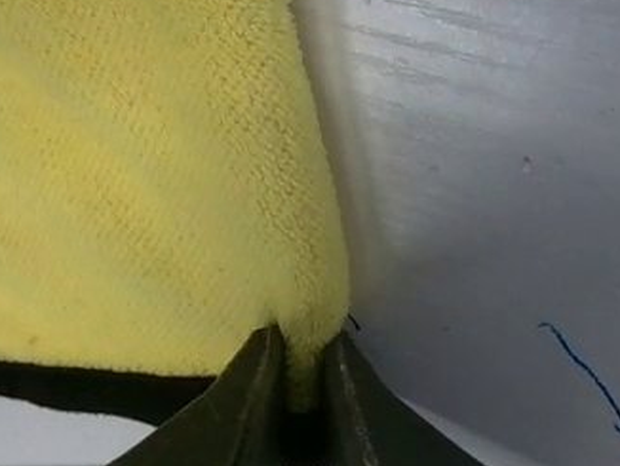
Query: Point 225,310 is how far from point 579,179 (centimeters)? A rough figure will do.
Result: 7 cm
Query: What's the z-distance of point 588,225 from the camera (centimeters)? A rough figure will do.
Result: 11 cm
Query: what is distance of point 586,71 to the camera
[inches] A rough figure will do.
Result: 4 in
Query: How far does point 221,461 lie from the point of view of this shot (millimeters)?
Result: 81 mm
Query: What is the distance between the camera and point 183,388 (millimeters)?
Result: 169 mm
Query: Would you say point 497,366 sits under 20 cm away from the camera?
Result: Yes
